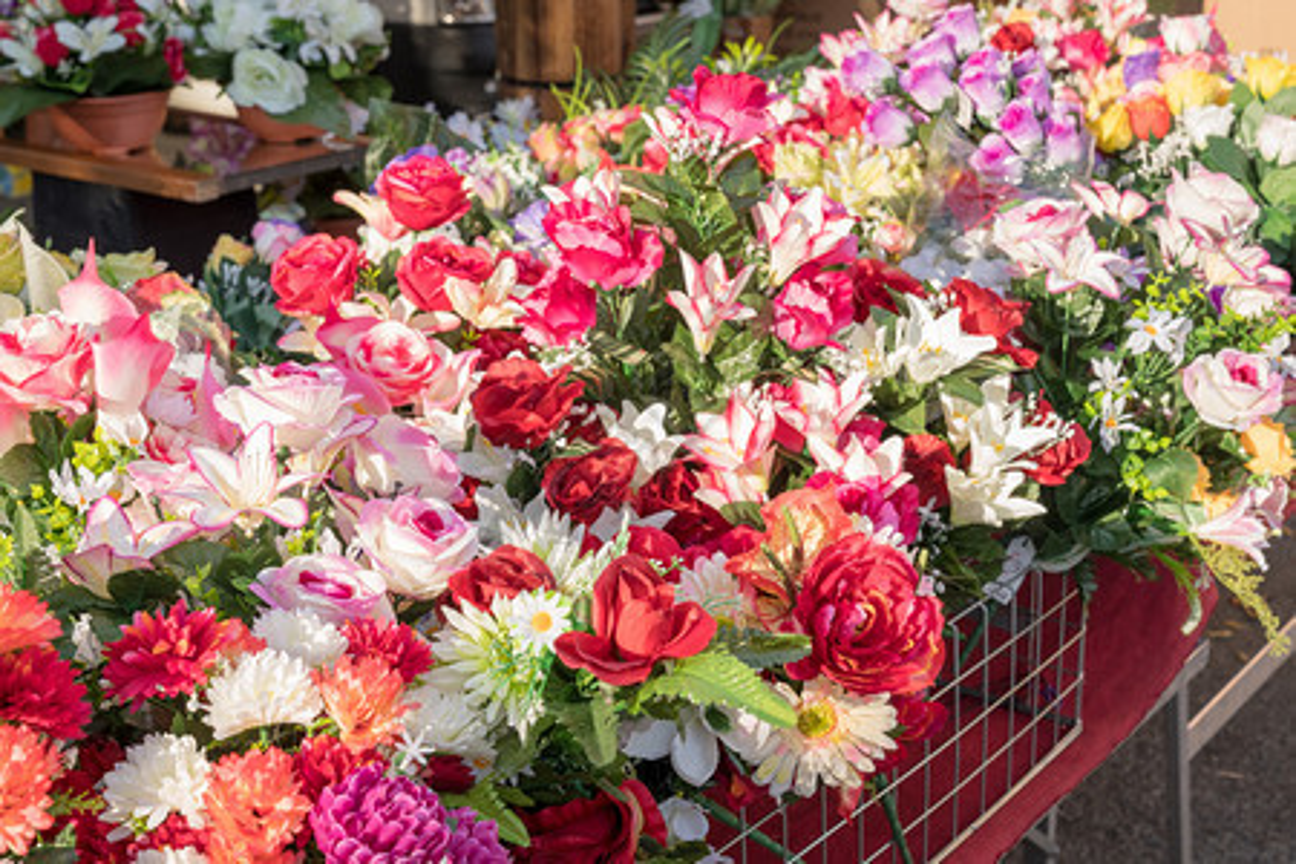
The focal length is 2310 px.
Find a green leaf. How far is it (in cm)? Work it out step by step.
Location: (721, 686)
Edge pixels: (649, 681), (796, 712)
Span in pixels = sqrt((796 - 649)**2 + (712 - 681)**2) = 150 px
Physical span ~ 9.0 cm
Depth = focal length * physical span / span in pixels = 2310 * 9.0 / 150 = 138.6 cm
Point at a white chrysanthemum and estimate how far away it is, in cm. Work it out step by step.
Location: (816, 741)
Edge pixels: (741, 756), (894, 724)
Span in pixels = sqrt((894 - 741)**2 + (756 - 724)**2) = 156 px
Physical span ~ 10.3 cm
Depth = focal length * physical span / span in pixels = 2310 * 10.3 / 156 = 152.5 cm
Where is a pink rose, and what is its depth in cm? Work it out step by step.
Location: (326, 588)
Edge pixels: (257, 580), (390, 603)
Span in pixels = sqrt((390 - 257)**2 + (603 - 580)**2) = 135 px
Physical span ~ 8.3 cm
Depth = focal length * physical span / span in pixels = 2310 * 8.3 / 135 = 142.0 cm
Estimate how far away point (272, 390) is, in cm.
148.1
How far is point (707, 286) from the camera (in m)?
1.763
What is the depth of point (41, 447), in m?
1.566
